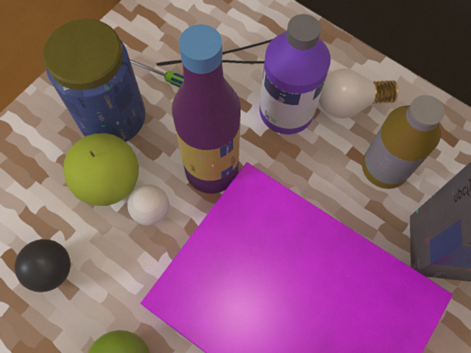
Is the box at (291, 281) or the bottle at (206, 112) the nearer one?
bottle
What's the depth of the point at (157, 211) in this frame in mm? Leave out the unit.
513
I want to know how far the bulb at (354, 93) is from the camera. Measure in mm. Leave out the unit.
547
